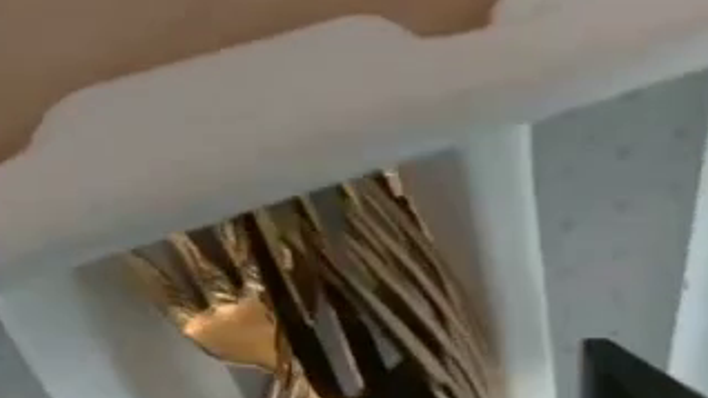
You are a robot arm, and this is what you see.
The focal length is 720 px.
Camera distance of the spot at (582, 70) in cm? 6.4 cm
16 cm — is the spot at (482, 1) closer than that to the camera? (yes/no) Yes
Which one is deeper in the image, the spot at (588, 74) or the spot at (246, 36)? The spot at (246, 36)
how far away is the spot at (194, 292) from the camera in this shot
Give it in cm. 9.2 cm
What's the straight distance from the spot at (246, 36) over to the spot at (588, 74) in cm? 4.7 cm
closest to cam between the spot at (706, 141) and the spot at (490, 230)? The spot at (490, 230)
